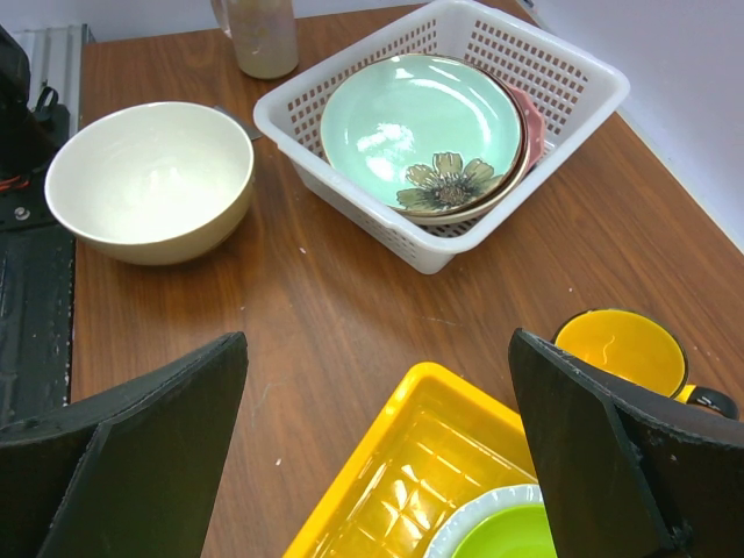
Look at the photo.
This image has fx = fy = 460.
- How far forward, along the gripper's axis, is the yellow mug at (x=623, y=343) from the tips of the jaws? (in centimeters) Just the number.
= 10.8
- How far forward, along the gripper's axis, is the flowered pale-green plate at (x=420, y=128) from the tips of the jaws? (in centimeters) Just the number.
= 34.8
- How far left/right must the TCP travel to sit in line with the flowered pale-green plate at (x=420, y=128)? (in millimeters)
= right 41
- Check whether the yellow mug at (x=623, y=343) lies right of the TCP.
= yes
